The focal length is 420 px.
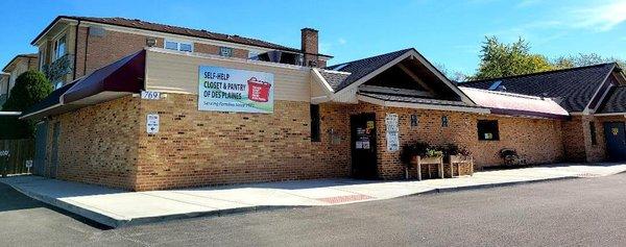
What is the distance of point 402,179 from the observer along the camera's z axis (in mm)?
13281

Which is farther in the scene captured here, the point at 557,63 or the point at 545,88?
the point at 557,63

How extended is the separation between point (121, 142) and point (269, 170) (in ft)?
13.3

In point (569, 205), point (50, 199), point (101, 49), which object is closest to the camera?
point (569, 205)

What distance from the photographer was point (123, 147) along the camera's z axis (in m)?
10.9

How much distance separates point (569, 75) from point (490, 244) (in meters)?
25.4

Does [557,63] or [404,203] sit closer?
[404,203]

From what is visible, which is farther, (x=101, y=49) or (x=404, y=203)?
(x=101, y=49)

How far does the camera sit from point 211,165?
37.0 feet

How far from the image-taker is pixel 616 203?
8.20 metres

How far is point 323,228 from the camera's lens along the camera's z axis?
20.2 ft

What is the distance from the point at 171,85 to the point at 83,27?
17.1 metres

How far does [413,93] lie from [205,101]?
796 cm

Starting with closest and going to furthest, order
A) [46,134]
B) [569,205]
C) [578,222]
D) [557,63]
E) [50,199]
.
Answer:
[578,222], [569,205], [50,199], [46,134], [557,63]

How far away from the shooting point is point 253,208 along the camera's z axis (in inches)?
304

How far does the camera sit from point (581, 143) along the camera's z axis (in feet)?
70.0

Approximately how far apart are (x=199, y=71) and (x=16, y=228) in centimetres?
586

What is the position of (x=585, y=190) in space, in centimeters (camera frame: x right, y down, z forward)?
(676, 165, 1049)

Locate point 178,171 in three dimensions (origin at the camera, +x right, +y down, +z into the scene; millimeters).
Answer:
(-3412, 1221, 10781)

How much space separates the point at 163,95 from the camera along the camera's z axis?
10.6 meters

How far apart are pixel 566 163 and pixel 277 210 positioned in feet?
60.5

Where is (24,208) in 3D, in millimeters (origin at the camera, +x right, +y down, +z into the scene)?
(-5900, 1750, 8664)

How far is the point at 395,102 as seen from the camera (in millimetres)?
12789
